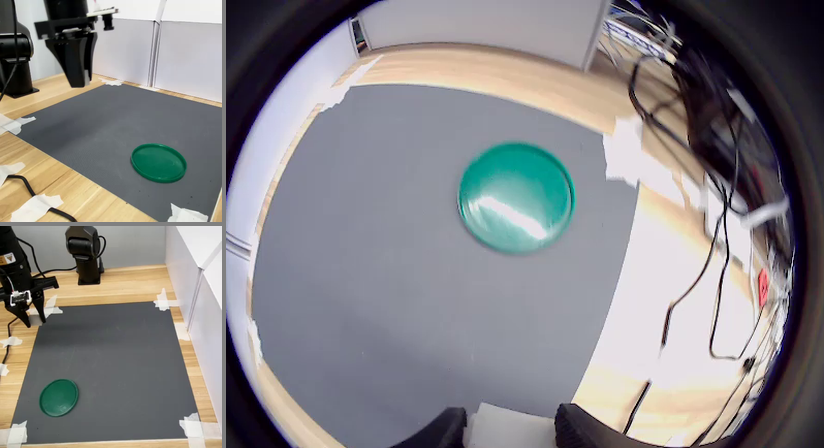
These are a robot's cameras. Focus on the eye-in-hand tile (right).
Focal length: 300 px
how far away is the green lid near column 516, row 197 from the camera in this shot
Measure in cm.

21 centimetres

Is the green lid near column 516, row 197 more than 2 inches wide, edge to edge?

yes

